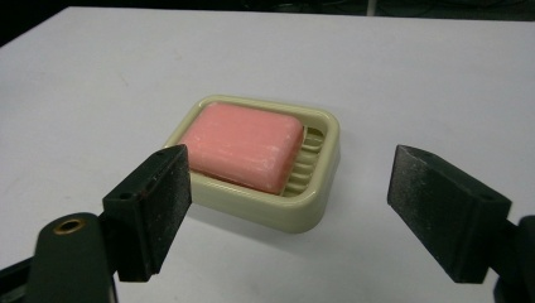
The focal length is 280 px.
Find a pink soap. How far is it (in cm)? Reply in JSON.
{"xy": [242, 145], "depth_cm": 17.8}
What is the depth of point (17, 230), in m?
0.22
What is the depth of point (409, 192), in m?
0.09
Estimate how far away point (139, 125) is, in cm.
27.6
